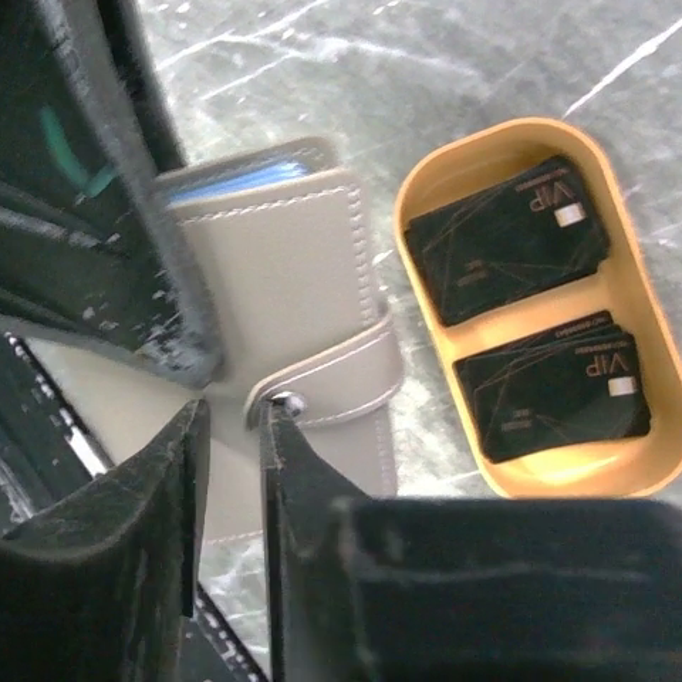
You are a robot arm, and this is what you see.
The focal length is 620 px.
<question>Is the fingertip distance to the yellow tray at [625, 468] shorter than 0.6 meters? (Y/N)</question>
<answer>Y</answer>
